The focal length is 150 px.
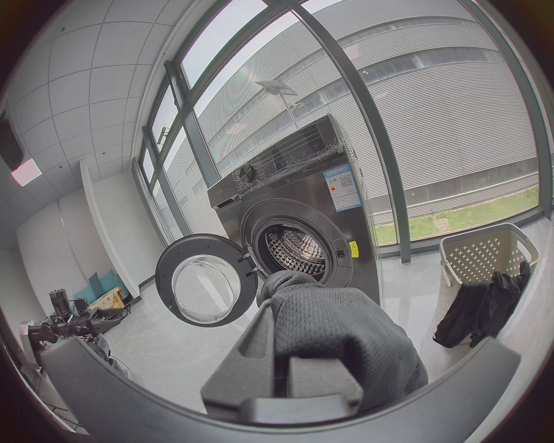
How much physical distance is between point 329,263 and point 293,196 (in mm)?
245

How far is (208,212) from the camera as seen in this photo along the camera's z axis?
6.312 feet

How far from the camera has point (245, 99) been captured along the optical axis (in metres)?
1.037

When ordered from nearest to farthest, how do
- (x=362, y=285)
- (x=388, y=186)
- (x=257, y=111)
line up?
1. (x=362, y=285)
2. (x=388, y=186)
3. (x=257, y=111)

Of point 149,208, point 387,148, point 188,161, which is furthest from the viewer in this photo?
point 149,208

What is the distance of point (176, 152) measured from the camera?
1868mm

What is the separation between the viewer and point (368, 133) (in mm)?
707

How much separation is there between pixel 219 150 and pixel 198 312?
1450 mm

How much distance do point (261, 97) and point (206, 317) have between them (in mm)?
1466

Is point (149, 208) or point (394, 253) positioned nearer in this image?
point (394, 253)

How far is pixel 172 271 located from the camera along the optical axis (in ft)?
1.756

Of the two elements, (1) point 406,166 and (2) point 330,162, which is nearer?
(2) point 330,162

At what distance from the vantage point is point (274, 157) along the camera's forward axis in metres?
0.411

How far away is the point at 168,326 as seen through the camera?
1.077 metres

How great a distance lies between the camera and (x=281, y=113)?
945 millimetres

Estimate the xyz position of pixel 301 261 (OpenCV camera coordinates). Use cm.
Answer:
(12.3, 20.7, 74.6)

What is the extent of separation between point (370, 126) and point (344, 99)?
0.249m

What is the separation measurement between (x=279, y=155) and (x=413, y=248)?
3.432 feet

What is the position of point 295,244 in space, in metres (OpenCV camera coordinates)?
(0.098, 0.127, 0.814)

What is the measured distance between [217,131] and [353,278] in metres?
1.666

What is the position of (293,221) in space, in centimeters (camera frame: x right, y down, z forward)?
(5.0, 0.2, 47.7)

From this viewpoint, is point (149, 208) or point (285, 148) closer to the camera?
point (285, 148)

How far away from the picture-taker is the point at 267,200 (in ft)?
1.610
